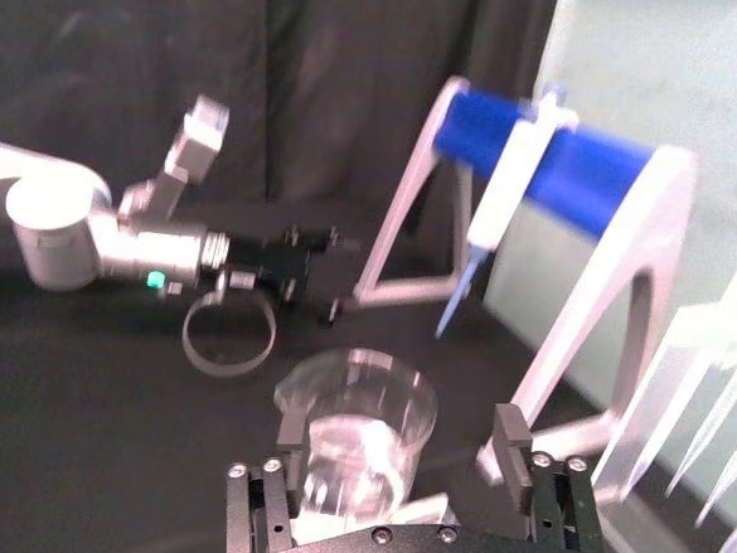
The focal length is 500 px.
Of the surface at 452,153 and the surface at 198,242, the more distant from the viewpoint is the surface at 452,153.
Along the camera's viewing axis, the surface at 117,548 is thirteen inches out.
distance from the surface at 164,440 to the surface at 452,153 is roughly fifteen inches
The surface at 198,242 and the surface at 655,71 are twenty-seven inches apart.
